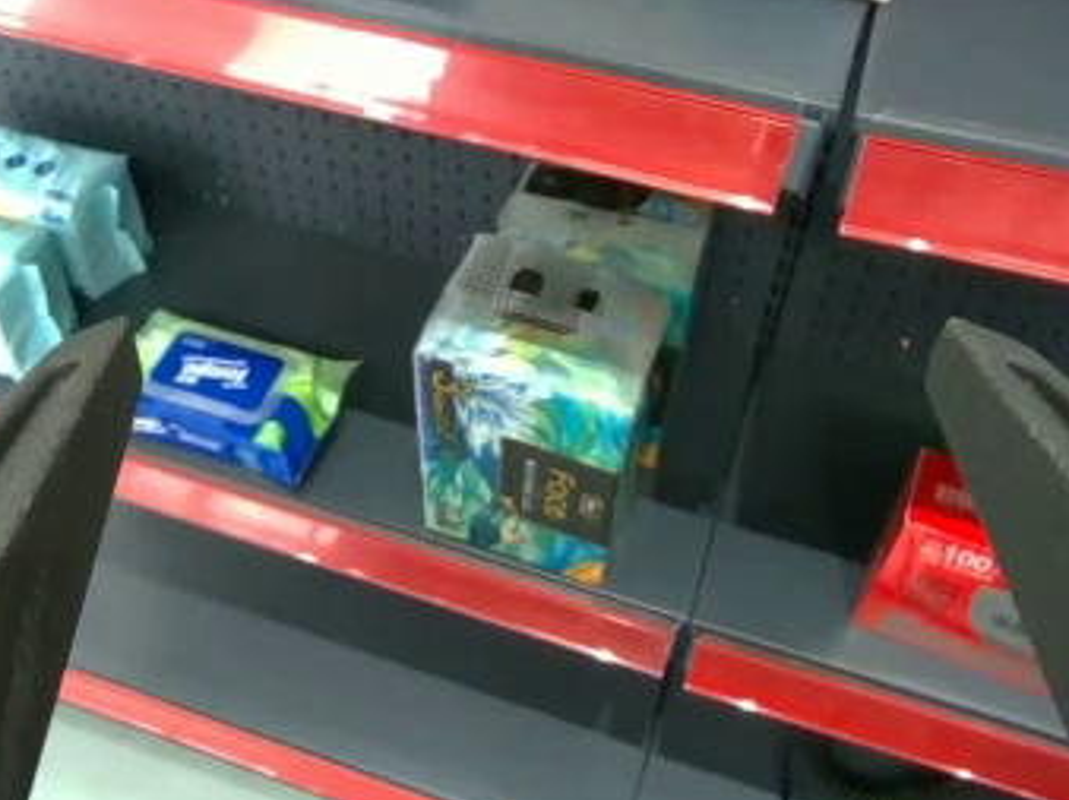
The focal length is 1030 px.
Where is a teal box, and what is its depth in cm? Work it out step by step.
Pixel: (539, 346)
Endpoints: (417, 366), (636, 437)
Span in the image = sqrt((636 - 417)**2 + (437 - 366)**2) = 230 px
True span ~ 13.4 cm
Depth = focal length * true span / span in the image = 1030 * 13.4 / 230 = 60.0 cm
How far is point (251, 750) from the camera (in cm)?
102.6
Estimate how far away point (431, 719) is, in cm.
102.4
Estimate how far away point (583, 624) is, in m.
0.719
